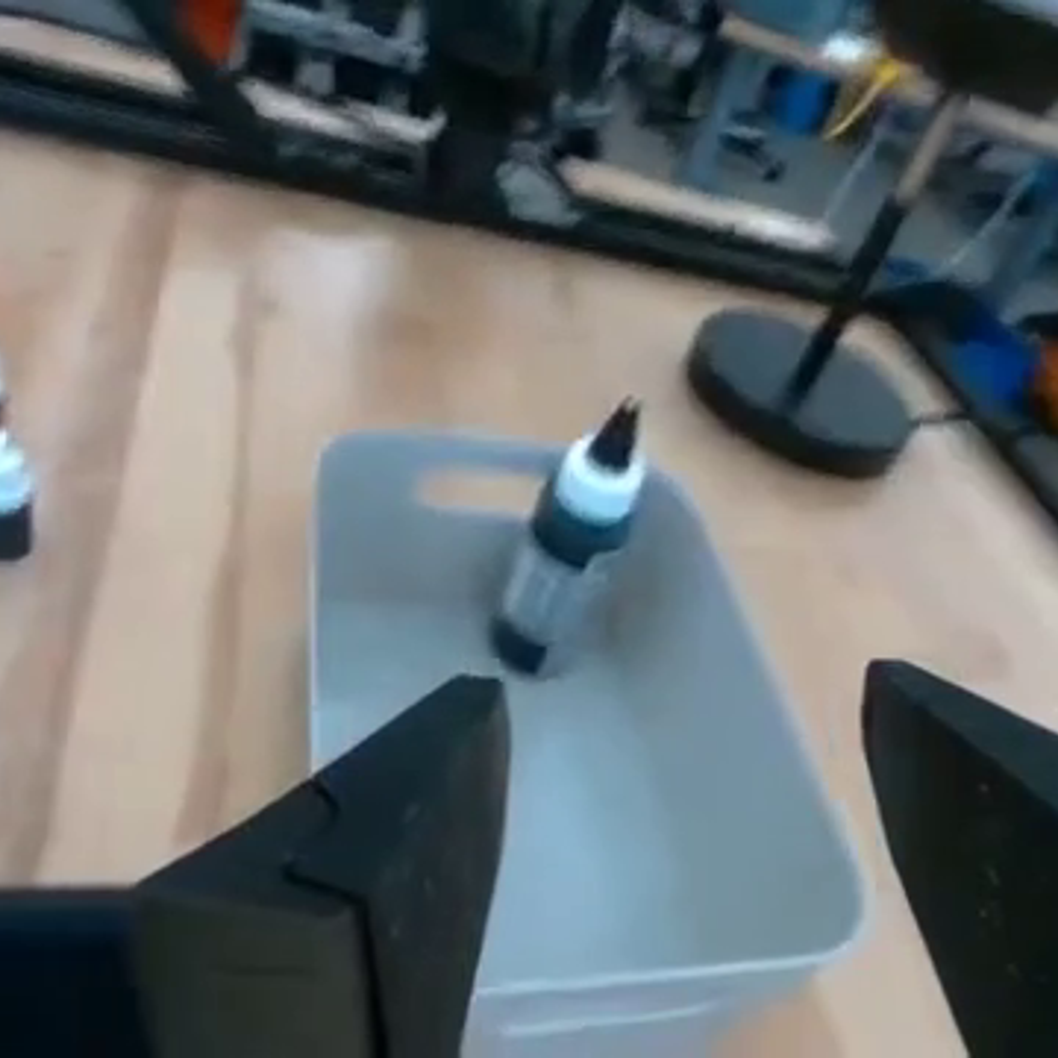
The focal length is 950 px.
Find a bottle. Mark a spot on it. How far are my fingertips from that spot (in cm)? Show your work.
Where the fingertips would meet: at (691, 695), depth ~ 10.9 cm
Bottle: at (577, 530), depth ~ 32.2 cm
Forward = object depth - fingertip depth = 32.2 - 10.9 = 21.3 cm
Right of the fingertips ~ -1.8 cm
Down from the fingertips ~ -1.9 cm
Straight-line distance = sqrt(forward**2 + right**2 + down**2) = sqrt(21.3**2 + (-1.8)**2 + (-1.9)**2) = 21.5 cm
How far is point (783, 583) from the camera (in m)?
0.474
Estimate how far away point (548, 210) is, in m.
0.671
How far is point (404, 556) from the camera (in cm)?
35.8
